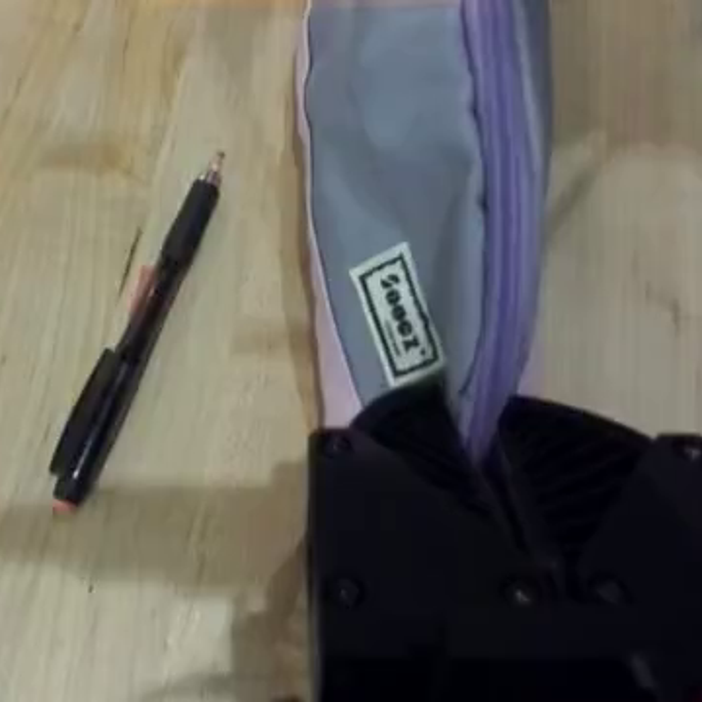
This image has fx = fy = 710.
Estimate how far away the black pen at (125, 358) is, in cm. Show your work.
Actual size ≈ 14.5 cm
Endpoints: (59, 499), (221, 155)
Apparent size = √((221 − 59)² + (499 − 155)²) = 380 px
Distance from the camera = focal length × actual size / apparent size = 710 × 14.5 / 380 = 27.1 cm
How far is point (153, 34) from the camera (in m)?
0.30
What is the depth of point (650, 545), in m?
0.13
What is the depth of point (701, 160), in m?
0.30
